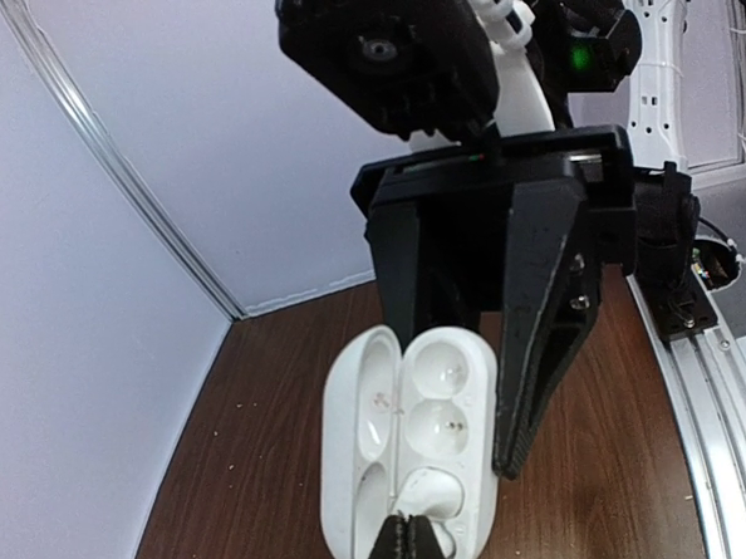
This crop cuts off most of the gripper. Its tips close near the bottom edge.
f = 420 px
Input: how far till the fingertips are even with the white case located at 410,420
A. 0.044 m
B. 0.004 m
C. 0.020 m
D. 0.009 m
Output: C
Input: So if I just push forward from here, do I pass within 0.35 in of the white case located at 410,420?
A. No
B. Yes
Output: A
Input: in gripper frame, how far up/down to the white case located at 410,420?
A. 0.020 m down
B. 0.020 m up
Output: B
